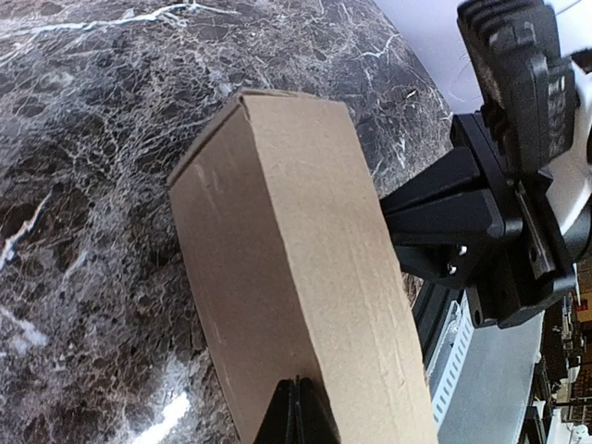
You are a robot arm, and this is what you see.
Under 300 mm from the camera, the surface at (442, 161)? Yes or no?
yes
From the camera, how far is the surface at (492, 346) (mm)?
The camera is separated from the surface at (492, 346) by 369 mm.
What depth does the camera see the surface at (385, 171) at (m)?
The distance between the lens and the surface at (385, 171) is 0.299 m.
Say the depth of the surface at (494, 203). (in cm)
The depth of the surface at (494, 203) is 10.5 cm.
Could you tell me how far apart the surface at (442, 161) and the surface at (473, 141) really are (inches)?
A string stretched from the surface at (442, 161) to the surface at (473, 141) would measure 0.7 in.
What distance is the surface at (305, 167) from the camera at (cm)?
Seen from the camera, the surface at (305, 167) lies at a depth of 10.3 cm.
